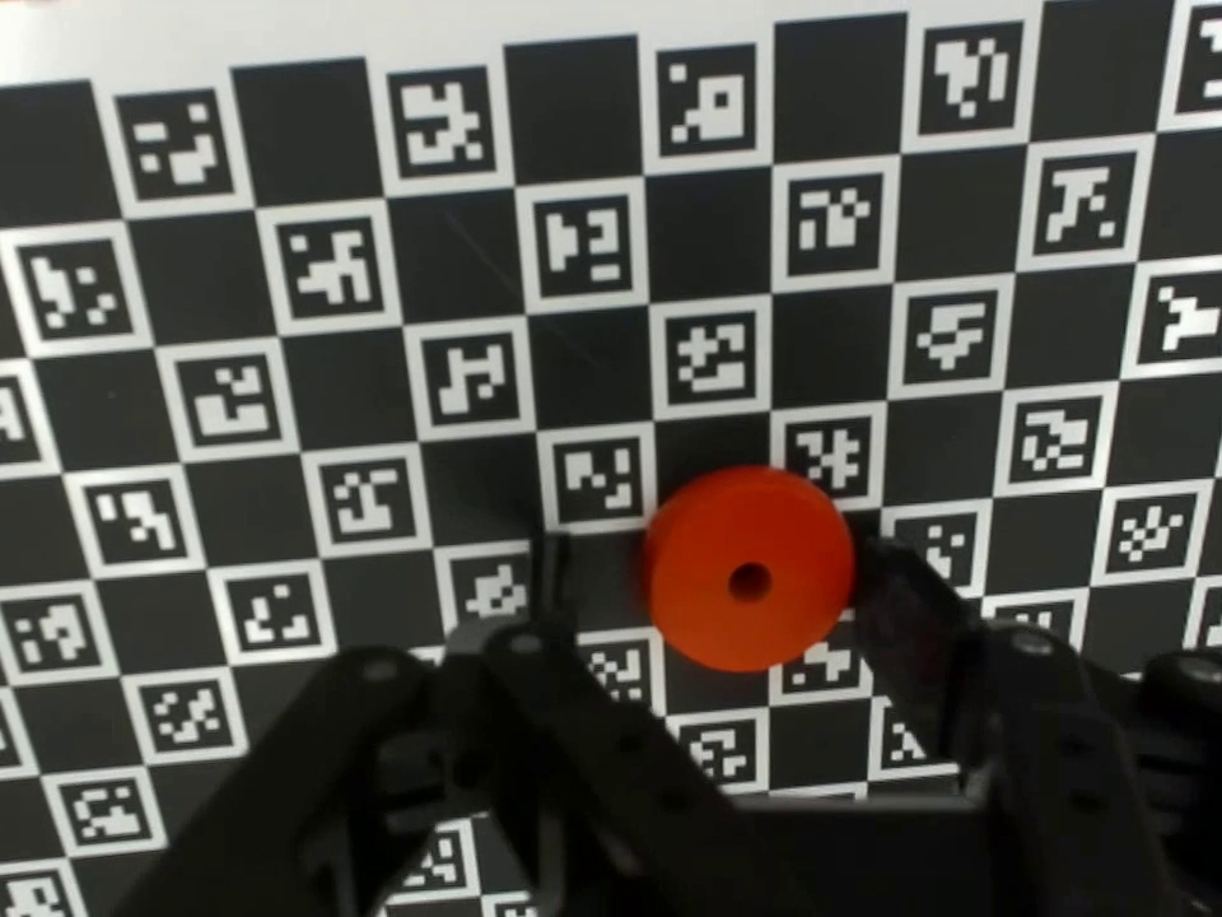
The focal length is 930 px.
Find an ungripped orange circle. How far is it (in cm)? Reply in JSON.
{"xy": [749, 540], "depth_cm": 15.6}
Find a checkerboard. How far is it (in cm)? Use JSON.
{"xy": [360, 382], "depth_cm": 15.4}
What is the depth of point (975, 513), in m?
0.167
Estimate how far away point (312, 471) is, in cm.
15.9
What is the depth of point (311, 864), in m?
0.087
